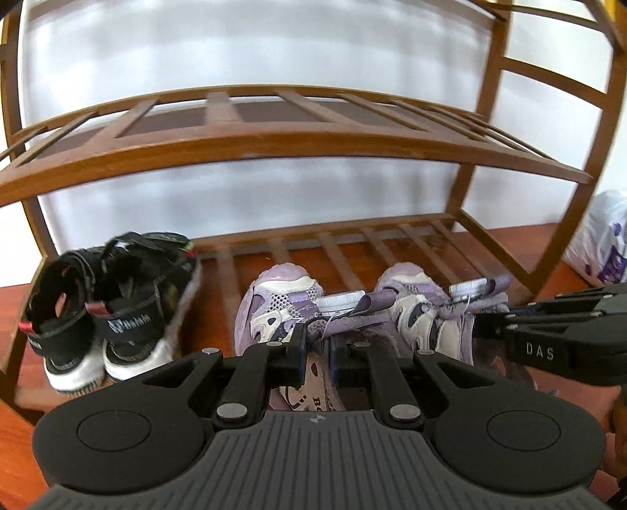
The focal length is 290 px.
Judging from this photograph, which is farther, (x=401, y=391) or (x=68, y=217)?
(x=68, y=217)

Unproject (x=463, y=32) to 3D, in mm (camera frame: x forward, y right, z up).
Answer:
(306, 217, 341)

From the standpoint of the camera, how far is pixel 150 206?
337 mm

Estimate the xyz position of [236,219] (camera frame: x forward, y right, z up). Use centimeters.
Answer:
(39.5, -11.6, 5.4)

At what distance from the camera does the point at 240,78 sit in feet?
0.922

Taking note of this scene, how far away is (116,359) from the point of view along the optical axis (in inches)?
7.75

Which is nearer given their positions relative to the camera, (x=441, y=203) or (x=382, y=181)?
(x=382, y=181)

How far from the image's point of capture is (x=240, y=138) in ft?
0.348

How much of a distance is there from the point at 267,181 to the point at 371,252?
0.207 meters

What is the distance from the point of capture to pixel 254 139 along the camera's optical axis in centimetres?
10.9

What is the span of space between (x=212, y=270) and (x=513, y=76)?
1.993 feet

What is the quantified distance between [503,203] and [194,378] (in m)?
0.692

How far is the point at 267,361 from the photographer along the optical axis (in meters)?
0.089

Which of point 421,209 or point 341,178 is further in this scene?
point 421,209

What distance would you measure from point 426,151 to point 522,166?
0.103m

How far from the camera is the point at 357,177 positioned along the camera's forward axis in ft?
1.368

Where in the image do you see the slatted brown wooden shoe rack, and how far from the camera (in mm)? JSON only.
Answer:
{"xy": [298, 137], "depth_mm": 115}

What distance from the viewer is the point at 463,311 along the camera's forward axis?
186mm
